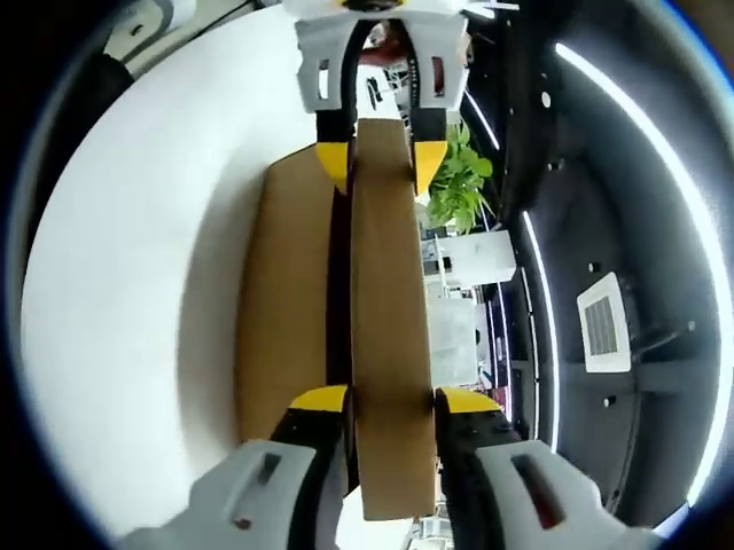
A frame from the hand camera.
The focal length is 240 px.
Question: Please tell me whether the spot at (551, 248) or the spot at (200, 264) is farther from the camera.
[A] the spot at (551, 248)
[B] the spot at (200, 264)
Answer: A

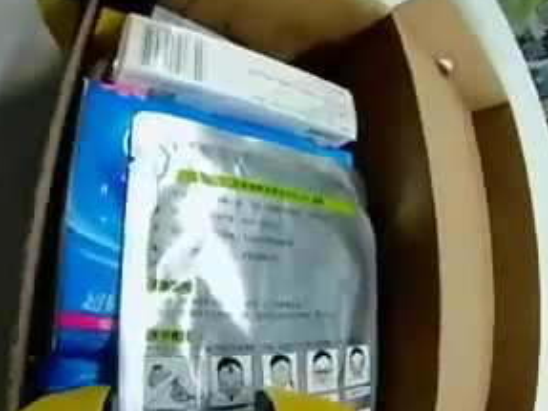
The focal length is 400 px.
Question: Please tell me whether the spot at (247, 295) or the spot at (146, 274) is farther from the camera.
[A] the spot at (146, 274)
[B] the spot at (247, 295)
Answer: B

